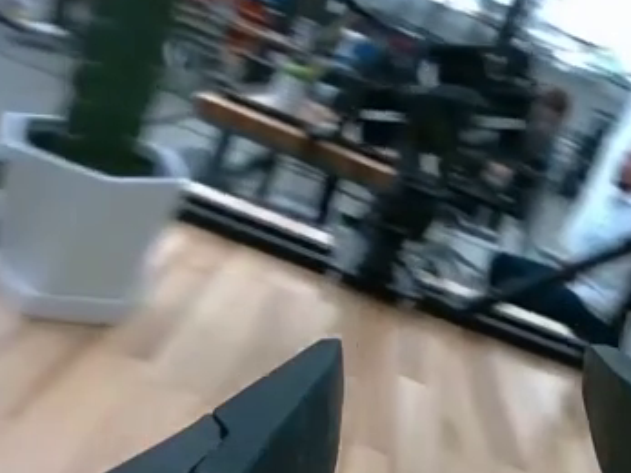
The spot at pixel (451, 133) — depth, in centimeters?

~55.5 cm

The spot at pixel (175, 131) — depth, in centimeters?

~487.1 cm

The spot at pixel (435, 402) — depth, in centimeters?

~59.7 cm

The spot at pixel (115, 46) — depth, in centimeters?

~48.1 cm

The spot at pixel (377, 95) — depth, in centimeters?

~62.4 cm

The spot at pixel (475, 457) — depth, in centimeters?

~52.4 cm

